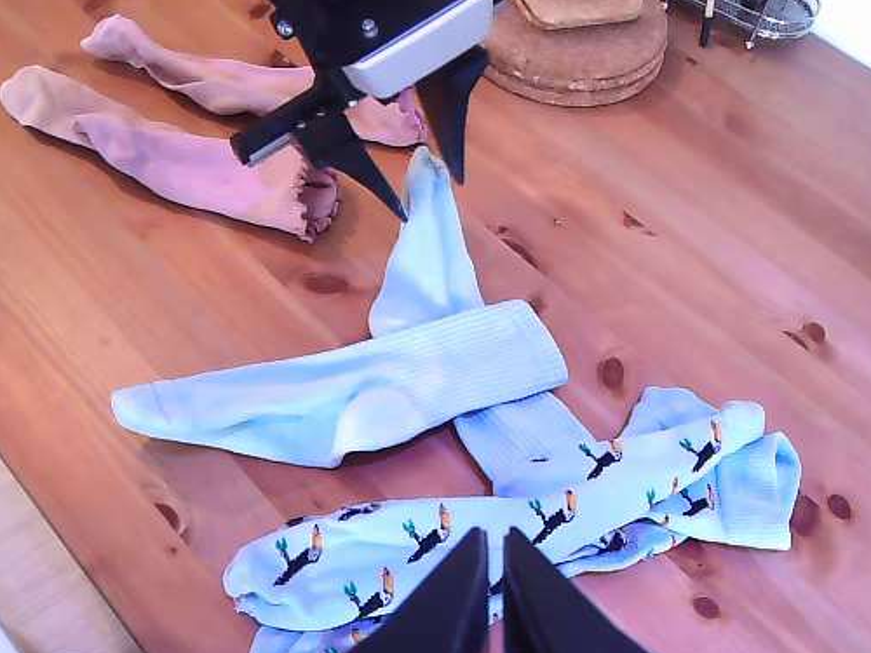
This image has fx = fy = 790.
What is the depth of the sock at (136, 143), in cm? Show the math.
True span ≈ 24.1 cm
Edge pixels: (0, 100), (337, 208)
Apparent span = sqrt((337 - 0)^2 + (208 - 100)^2) = 354 px
Distance from the camera = focal length * true span / apparent span = 790 * 24.1 / 354 = 53.8 cm
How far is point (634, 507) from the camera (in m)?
0.398
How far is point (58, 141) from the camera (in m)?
0.532
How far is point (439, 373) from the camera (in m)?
0.436
